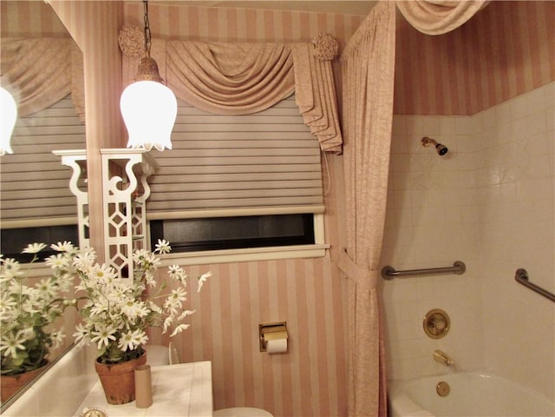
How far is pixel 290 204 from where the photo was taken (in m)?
1.90

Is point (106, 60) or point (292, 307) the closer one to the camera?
point (106, 60)

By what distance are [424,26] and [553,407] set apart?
1862mm

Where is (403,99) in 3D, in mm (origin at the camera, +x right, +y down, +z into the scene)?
(776, -669, 2102)

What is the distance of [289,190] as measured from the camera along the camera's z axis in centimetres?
191

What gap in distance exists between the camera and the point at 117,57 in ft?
5.68

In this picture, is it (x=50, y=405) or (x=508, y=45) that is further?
(x=508, y=45)

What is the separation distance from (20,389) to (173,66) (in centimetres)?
154

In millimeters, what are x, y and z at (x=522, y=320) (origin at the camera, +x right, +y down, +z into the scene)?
(1332, 606, 1858)

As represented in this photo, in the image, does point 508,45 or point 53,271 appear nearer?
point 53,271

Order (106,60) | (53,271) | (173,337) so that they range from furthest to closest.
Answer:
(173,337) → (106,60) → (53,271)

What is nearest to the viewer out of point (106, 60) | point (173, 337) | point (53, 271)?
point (53, 271)

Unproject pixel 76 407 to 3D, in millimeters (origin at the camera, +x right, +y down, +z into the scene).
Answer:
(-596, 589, 1016)

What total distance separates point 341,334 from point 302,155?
1043mm

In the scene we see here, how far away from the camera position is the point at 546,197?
1718 millimetres

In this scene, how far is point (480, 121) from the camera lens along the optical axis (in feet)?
6.96

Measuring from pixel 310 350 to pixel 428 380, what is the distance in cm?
74

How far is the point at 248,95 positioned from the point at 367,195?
838mm

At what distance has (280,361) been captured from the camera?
6.24ft

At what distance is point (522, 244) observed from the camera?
1857 mm

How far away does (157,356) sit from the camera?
151 cm

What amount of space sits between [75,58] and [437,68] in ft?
6.54

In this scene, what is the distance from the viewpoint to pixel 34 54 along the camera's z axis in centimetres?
84
